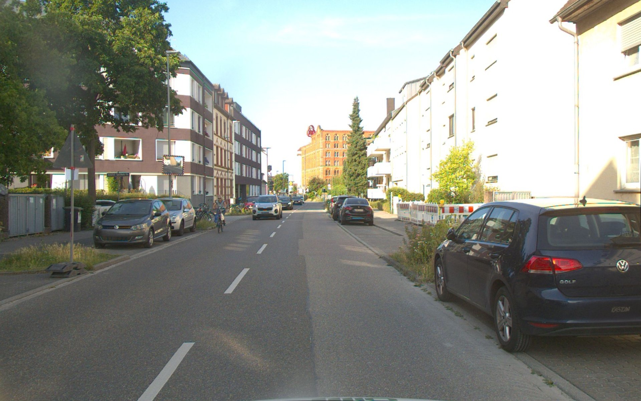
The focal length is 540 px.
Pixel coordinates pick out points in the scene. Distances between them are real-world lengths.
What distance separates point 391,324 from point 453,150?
27.3 m

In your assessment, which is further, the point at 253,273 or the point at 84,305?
the point at 253,273

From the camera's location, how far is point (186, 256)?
46.6 ft

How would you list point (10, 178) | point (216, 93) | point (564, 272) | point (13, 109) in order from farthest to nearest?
1. point (216, 93)
2. point (10, 178)
3. point (13, 109)
4. point (564, 272)

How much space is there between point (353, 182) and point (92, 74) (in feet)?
171

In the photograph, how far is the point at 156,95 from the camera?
98.6ft

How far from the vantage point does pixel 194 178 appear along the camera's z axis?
168ft

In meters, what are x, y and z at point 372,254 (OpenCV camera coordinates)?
(1.27, 1.47, 14.59)

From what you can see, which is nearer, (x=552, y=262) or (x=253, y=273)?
(x=552, y=262)

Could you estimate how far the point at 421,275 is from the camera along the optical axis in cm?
984

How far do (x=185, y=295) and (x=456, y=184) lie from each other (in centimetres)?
2126

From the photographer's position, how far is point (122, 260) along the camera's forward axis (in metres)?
13.3

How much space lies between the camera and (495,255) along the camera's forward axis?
5.79 metres

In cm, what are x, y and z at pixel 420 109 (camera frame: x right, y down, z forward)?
(840, -736, 4759)

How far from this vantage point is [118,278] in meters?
10.5

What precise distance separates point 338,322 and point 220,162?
198 ft

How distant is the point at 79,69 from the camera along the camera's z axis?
91.2 feet

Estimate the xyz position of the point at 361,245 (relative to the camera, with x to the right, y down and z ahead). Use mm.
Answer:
(1143, 1476, 17311)

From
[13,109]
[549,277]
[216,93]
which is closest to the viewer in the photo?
[549,277]

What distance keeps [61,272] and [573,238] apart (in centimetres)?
908

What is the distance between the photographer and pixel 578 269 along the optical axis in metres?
4.82

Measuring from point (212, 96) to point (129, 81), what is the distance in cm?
3258

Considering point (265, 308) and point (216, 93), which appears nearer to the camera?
point (265, 308)
